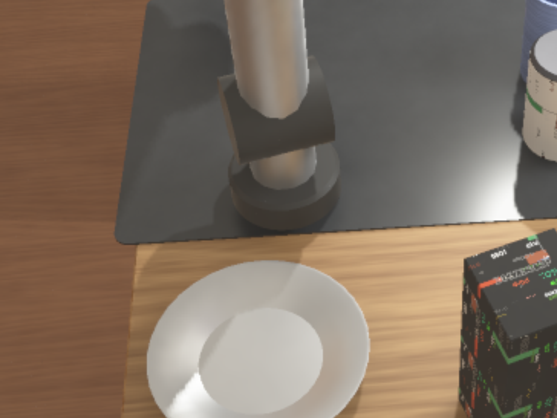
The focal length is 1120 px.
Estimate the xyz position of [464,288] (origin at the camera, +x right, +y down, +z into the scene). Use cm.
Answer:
(12.9, 5.6, 77.4)

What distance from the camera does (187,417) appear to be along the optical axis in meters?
0.891

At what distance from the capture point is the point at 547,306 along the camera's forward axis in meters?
0.719

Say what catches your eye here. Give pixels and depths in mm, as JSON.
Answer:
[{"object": "plate", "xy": [257, 354], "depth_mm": 934}, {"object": "box", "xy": [527, 348], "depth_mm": 719}]

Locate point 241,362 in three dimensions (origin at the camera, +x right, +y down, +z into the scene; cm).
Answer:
(-2.9, 12.4, 93.1)

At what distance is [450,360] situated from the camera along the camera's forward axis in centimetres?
91.5

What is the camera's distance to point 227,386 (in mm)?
918

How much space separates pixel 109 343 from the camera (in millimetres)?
1897

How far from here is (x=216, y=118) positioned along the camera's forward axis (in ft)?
3.666

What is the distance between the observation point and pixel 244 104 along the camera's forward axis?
929mm

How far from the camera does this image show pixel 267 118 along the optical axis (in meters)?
0.931
